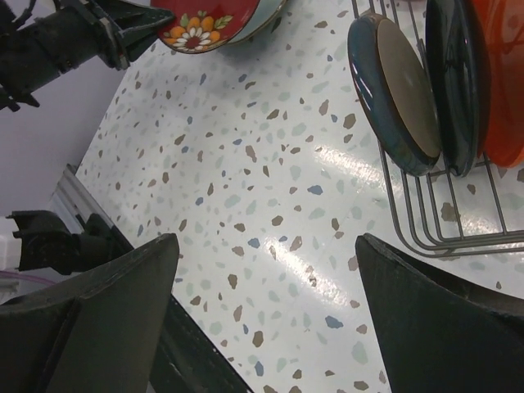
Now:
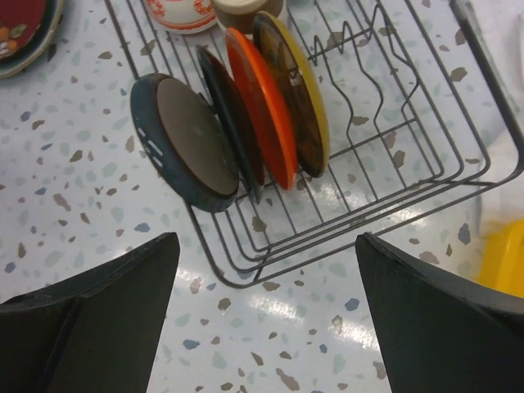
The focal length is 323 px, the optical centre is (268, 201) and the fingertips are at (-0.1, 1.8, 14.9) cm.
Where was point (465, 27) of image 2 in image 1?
out of view
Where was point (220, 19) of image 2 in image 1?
out of view
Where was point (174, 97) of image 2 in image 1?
[392, 40]
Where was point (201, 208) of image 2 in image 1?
[396, 161]
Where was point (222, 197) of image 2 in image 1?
[420, 158]
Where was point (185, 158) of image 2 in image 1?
[394, 99]
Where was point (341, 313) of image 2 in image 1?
out of view
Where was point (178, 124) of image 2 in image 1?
[393, 65]
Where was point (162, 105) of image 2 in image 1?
[381, 41]
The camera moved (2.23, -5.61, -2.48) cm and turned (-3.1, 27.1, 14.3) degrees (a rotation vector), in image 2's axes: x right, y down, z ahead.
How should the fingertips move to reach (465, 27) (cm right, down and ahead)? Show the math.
Match in image 1: out of view, so can't triangulate
Depth ≈ 24.1 cm
Right of the camera ≈ 14.9 cm
Down from the camera ≈ -13.2 cm
From the fingertips = (right, down, depth) - fingertips = (14.9, -13.2, 24.1) - (-0.1, 1.8, 14.9) = (15.0, -15.0, 9.2) cm
Between the fingers? no
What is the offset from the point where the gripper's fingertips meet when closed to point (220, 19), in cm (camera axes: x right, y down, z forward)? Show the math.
Match in image 1: out of view, so can't triangulate
Depth ≈ 30.6 cm
Right of the camera ≈ -4.6 cm
Down from the camera ≈ -17.5 cm
From the fingertips = (right, down, depth) - fingertips = (-4.6, -17.5, 30.6) - (-0.1, 1.8, 14.9) = (-4.5, -19.3, 15.7) cm
Between the fingers? no
